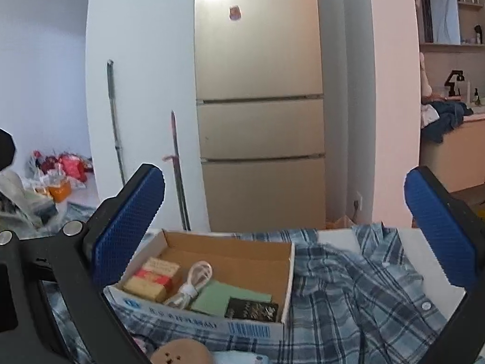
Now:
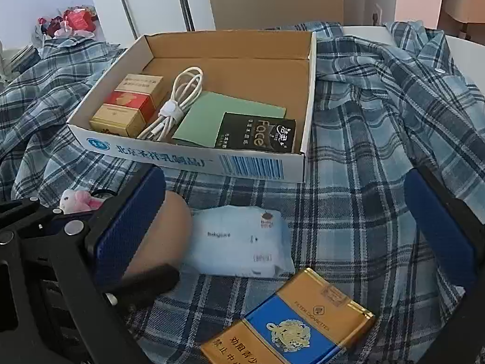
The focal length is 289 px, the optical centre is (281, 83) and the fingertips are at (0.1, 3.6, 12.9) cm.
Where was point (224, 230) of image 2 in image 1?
out of view
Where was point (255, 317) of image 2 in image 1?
out of view
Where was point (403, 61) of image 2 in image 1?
[356, 262]
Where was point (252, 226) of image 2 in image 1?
[249, 363]
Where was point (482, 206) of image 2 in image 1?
[407, 345]
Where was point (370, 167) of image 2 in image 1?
[329, 330]
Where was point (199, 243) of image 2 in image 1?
out of view
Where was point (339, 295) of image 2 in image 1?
out of view
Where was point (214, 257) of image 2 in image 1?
out of view
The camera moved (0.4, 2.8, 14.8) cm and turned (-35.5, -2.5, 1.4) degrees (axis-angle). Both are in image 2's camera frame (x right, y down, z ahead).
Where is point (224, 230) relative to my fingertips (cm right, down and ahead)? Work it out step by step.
Same point in image 1: out of view, so can't triangulate
Depth ≈ 16.0 cm
Right of the camera ≈ -3.6 cm
Down from the camera ≈ 9.1 cm
Offset = (right, down, depth) − fingertips = (-3.6, 9.1, 16.0) − (0.1, 3.6, 12.9) = (-3.7, 5.5, 3.1) cm
Between the fingers? no
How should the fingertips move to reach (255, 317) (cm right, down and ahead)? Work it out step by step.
Same point in image 1: out of view, so can't triangulate
Depth ≈ 12.3 cm
Right of the camera ≈ -1.5 cm
Down from the camera ≈ 13.3 cm
Offset = (right, down, depth) − fingertips = (-1.5, 13.3, 12.3) − (0.1, 3.6, 12.9) = (-1.6, 9.7, -0.6) cm
Between the fingers? no
